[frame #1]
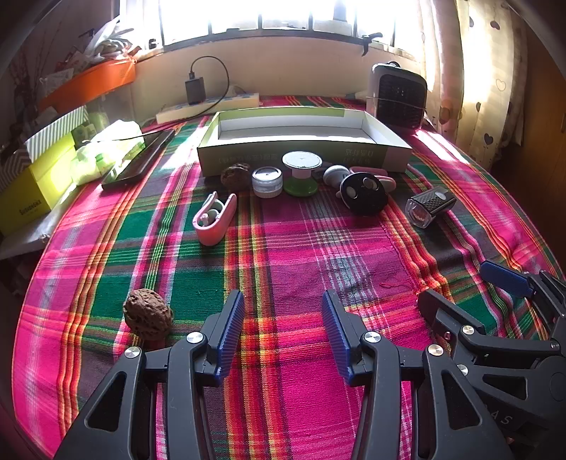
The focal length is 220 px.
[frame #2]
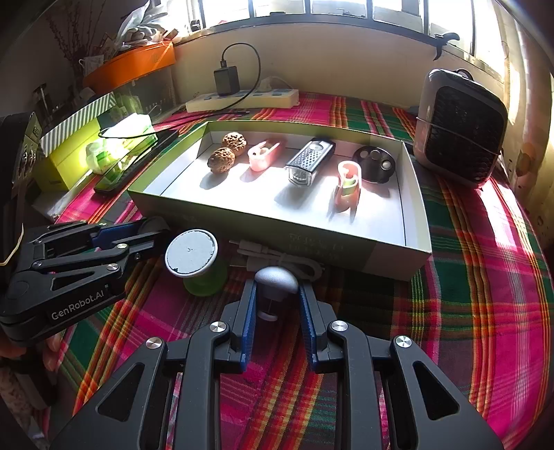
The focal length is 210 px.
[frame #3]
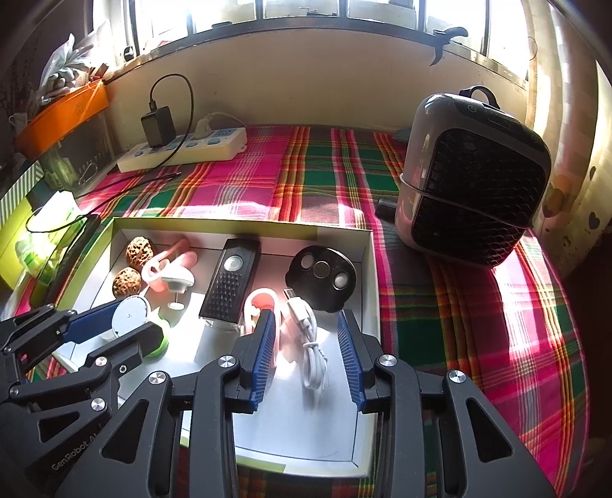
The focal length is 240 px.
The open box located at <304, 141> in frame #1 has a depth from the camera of 198 millimetres.
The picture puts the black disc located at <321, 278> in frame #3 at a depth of 149 millimetres.
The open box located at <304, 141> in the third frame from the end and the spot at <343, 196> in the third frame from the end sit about 73 millimetres from each other.
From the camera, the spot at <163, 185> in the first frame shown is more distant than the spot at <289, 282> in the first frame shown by 80 millimetres.
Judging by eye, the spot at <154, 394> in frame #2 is 43 millimetres from the camera.
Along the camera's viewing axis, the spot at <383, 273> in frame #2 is 127 millimetres out.
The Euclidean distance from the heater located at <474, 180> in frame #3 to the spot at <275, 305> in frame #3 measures 152 millimetres.
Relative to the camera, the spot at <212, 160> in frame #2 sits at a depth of 203 millimetres.
